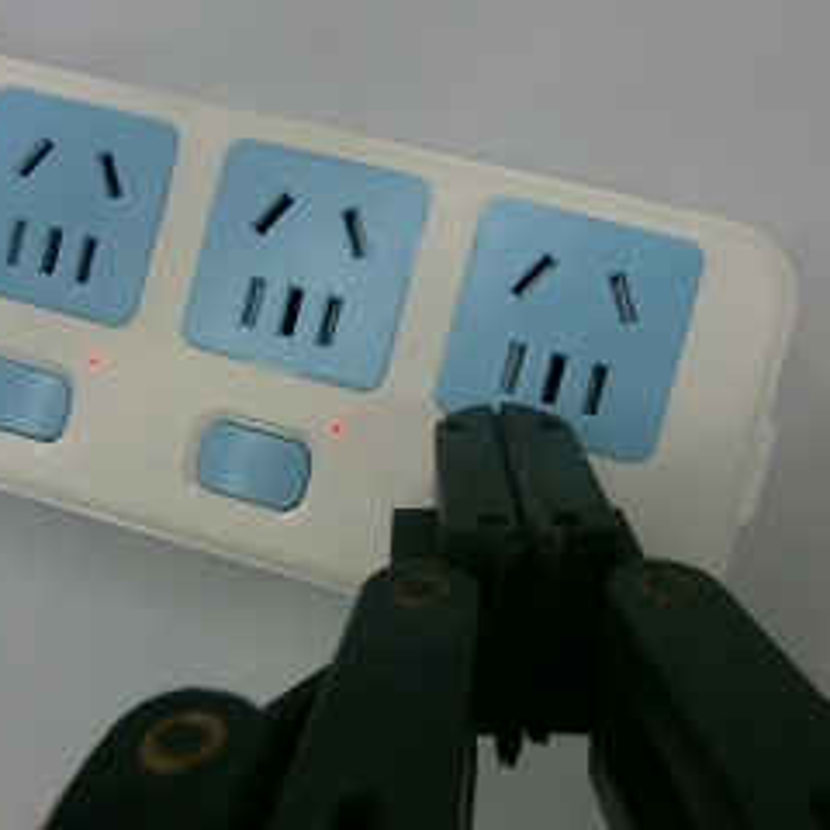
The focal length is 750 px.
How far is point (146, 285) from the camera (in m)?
0.12
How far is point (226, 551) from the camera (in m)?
0.12
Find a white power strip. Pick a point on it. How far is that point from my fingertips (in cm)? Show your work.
Where the fingertips would meet: pixel (500, 465), depth ≈ 11.4 cm
White power strip: pixel (146, 302), depth ≈ 12.2 cm
Forward = object depth − fingertip depth = 12.2 − 11.4 = 0.8 cm
Right of the fingertips ≈ -5.7 cm
Down from the fingertips ≈ -2.6 cm
Straight-line distance = √(forward² + right² + down²) = √(0.8² + (-5.7)² + (-2.6)²) = 6.3 cm
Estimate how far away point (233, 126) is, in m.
0.12
